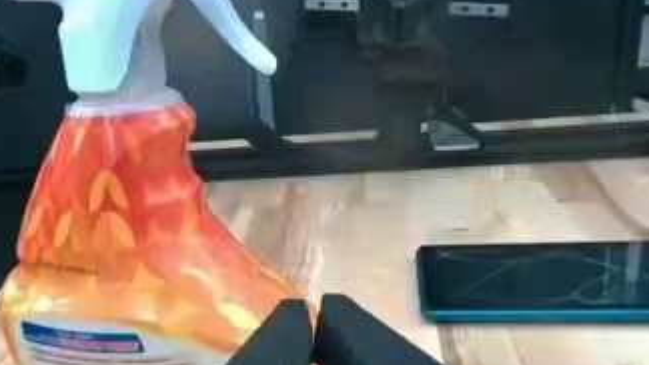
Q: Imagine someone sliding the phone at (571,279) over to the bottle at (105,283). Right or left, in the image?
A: left
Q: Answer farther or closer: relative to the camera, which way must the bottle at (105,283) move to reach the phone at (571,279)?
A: farther
